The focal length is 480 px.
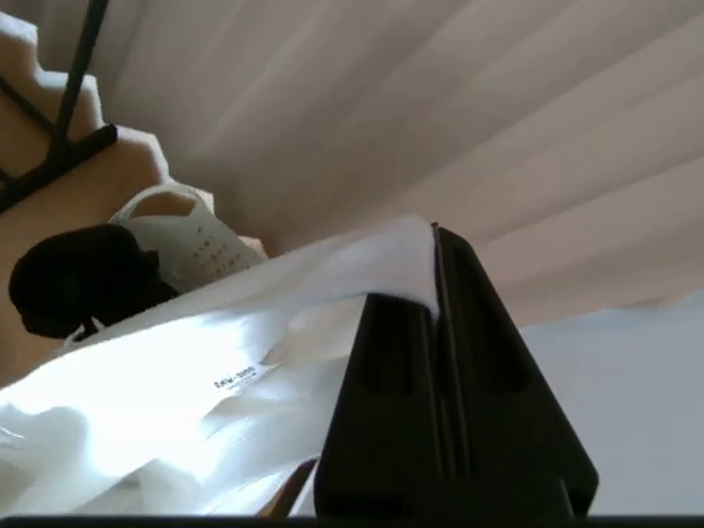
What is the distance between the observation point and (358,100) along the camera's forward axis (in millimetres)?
861

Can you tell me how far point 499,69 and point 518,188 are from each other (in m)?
0.217

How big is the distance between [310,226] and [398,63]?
1.739 ft

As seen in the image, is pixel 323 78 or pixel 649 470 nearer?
pixel 649 470

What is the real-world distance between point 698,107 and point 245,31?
0.761 metres

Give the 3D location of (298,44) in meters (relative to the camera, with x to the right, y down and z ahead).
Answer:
(-0.093, -0.387, 0.848)

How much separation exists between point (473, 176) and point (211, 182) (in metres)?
0.730

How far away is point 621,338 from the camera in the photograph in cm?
84.2

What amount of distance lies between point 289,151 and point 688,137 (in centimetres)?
74.2

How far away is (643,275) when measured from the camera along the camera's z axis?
807 millimetres

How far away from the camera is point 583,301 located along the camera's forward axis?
0.905 meters

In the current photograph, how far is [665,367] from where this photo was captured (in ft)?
2.403

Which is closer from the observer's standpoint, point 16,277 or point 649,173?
point 649,173

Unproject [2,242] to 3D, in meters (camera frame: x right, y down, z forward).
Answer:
(-0.758, -0.047, 1.088)

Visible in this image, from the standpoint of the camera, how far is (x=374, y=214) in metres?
1.050

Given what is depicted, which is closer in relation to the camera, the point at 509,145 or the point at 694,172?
the point at 694,172

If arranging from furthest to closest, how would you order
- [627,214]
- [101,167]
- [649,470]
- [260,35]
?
[101,167] > [260,35] > [627,214] > [649,470]

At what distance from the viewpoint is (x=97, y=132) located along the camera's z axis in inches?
49.27

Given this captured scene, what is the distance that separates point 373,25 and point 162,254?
0.666m

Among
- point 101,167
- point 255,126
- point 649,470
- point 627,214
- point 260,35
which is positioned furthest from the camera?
point 101,167

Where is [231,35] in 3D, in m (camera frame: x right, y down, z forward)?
(-0.231, -0.439, 0.932)

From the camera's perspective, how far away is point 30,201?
1140 mm

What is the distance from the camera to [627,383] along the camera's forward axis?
763mm
